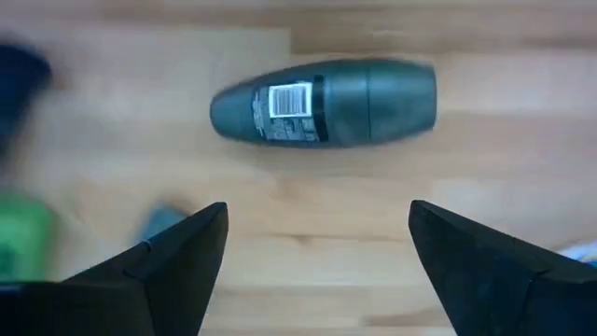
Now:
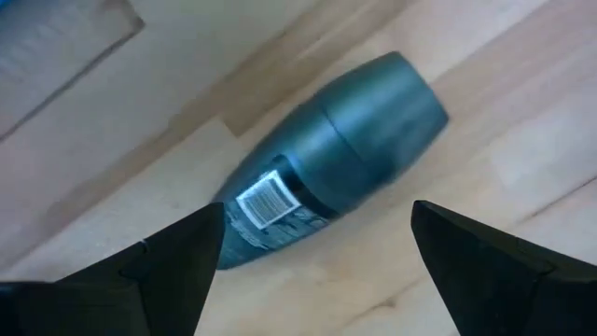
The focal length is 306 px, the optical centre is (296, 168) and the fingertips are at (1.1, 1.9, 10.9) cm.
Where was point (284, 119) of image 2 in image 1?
[332, 61]
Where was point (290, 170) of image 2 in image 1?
[321, 91]
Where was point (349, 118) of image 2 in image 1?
[380, 85]
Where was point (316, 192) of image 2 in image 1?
[327, 118]
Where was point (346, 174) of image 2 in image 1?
[354, 116]
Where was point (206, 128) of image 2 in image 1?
[275, 31]
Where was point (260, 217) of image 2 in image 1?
[277, 108]
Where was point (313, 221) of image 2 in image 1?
[310, 134]
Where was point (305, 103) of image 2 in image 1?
[354, 60]
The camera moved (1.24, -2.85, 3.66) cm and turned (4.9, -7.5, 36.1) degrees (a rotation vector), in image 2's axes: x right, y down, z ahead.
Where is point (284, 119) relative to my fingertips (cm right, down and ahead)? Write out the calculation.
In image 1: (332, 61)
Lens distortion: small
Corrected for the turn = (332, 61) rotated by (-4.9, 7.5, -36.1) degrees = (308, 74)
Disparity in y = 74 - 119 = -45 px
Pixels from centre = 74 - 168 = -94 px
Depth = (focal length * move down - pixels from centre * move ahead) / disparity = (306 * (-2.85) - (-94) * 3.66) / (-45) = (-872.1 - (-344.04)) / (-45) = -528.06 / (-45) = 11.7 cm
Right of the camera = (x - centre x) * depth / focal length = (284 - 296) * 11.7 / 306 = -0.5 cm
Down from the camera = (y - centre y) * depth / focal length = (119 - 168) * 11.7 / 306 = -1.9 cm
Offset = (right, down, depth) - fingertips = (-0.5, -1.9, 11.7) - (1.1, 1.9, 10.9) = (-1.6, -3.8, 0.8) cm
Is that point where the fingertips would close? no
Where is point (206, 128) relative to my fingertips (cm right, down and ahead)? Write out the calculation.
In image 1: (275, 31)
Lens distortion: small
Corrected for the turn = (275, 31) rotated by (-4.9, 7.5, -36.1) degrees = (247, 86)
Disparity in y = 86 - 128 = -42 px
Pixels from centre = 86 - 168 = -82 px
Depth = (focal length * move down - pixels from centre * move ahead) / disparity = (306 * (-2.85) - (-82) * 3.66) / (-42) = (-872.1 - (-300.12)) / (-42) = -571.98 / (-42) = 13.6 cm
Right of the camera = (x - centre x) * depth / focal length = (206 - 296) * 13.6 / 306 = -4.0 cm
Down from the camera = (y - centre y) * depth / focal length = (128 - 168) * 13.6 / 306 = -1.8 cm
Offset = (right, down, depth) - fingertips = (-4.0, -1.8, 13.6) - (1.1, 1.9, 10.9) = (-5.1, -3.7, 2.7) cm
Is that point where the fingertips would close? no
